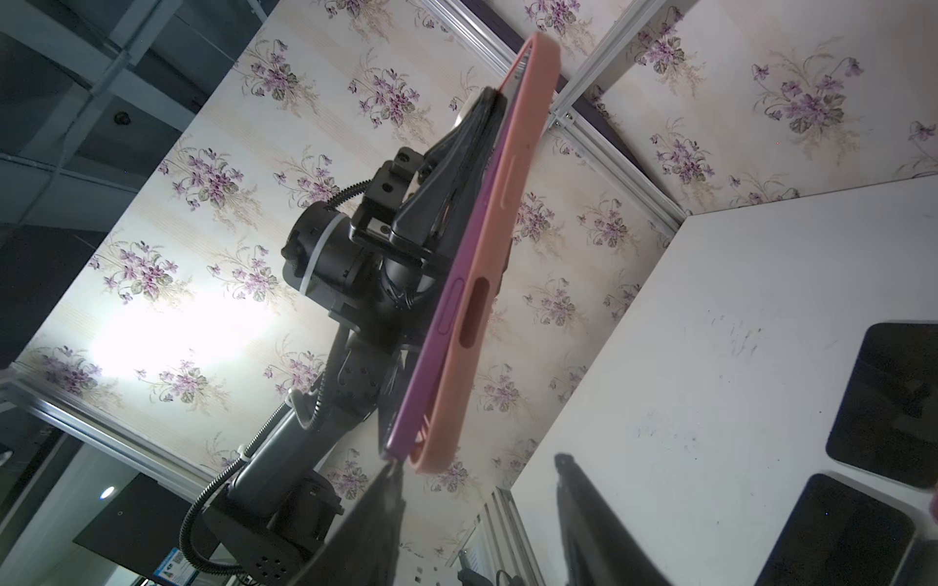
The pink phone case at x=516, y=169 closer than 17 centimetres to the fingertips? Answer: yes
